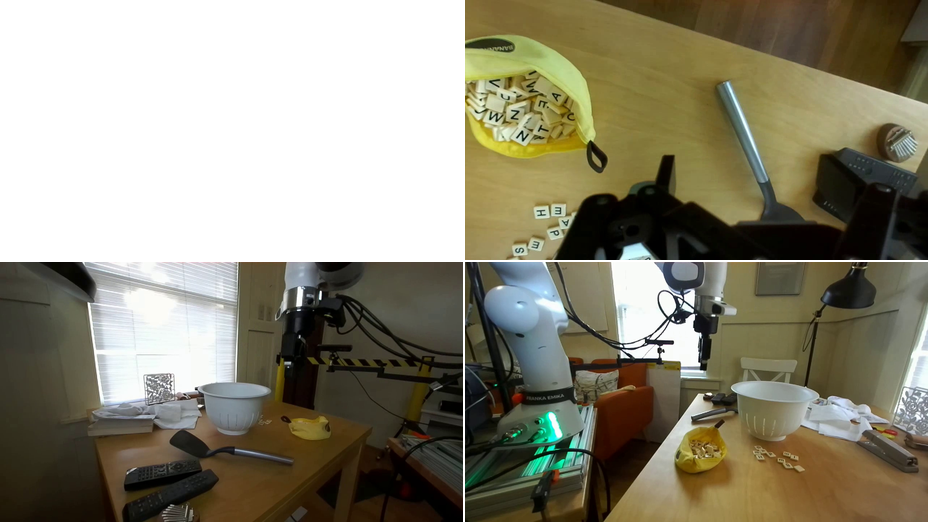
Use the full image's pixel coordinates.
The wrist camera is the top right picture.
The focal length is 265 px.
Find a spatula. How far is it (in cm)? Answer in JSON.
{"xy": [743, 133], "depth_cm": 37.7}
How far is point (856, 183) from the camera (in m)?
0.126
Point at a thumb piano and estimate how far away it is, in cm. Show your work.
Position in the image: (897, 142)
Edge pixels: (892, 161), (900, 126)
Apparent span = √((900 − 892)² + (161 − 126)²) = 36 px
Real span ≈ 6.0 cm
Distance = focal length × real span / apparent span = 265 × 6.0 / 36 = 44.2 cm
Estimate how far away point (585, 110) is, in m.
0.300
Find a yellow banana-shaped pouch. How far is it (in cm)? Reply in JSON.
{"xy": [561, 64], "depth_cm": 29.6}
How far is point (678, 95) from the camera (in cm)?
36.8
